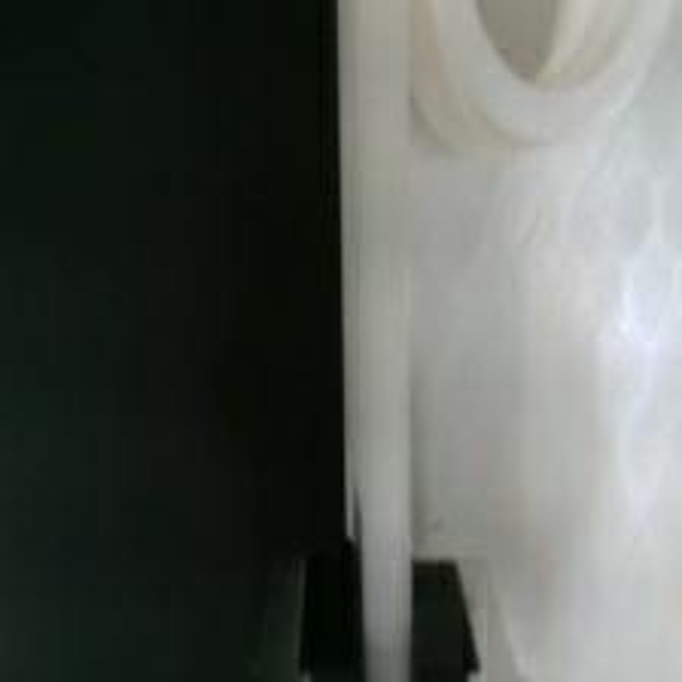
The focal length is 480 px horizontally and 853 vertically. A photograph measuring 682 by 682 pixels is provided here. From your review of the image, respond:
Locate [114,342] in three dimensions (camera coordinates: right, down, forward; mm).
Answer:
(-66, 1, 137)

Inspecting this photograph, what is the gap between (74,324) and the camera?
0.446 ft

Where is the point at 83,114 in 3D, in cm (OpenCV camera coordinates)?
(-7.0, -3.3, 13.0)

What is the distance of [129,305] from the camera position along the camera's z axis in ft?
0.447

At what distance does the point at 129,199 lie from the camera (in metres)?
0.133

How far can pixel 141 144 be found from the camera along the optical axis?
131 millimetres

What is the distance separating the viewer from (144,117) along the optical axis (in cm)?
13.0

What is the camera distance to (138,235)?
0.134 m

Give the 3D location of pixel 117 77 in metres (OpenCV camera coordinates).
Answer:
(-0.061, -0.039, 0.129)

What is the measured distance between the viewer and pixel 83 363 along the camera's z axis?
0.137 metres

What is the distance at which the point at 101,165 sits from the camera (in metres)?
0.131

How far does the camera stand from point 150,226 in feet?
0.437
